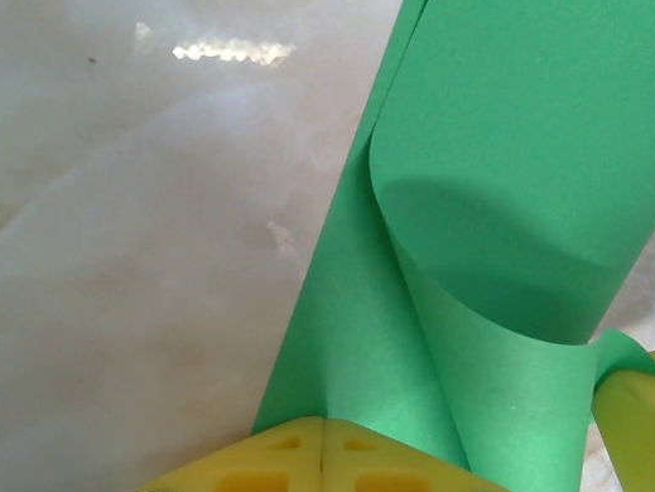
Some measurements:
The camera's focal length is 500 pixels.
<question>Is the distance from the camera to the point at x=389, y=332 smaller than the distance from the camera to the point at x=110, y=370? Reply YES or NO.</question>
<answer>NO</answer>
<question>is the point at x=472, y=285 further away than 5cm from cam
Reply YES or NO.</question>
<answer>YES</answer>
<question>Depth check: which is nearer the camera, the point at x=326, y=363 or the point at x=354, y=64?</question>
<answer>point at x=354, y=64</answer>
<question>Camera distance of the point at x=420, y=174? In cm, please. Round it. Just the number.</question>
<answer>8</answer>
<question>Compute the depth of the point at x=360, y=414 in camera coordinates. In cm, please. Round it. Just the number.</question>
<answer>10</answer>
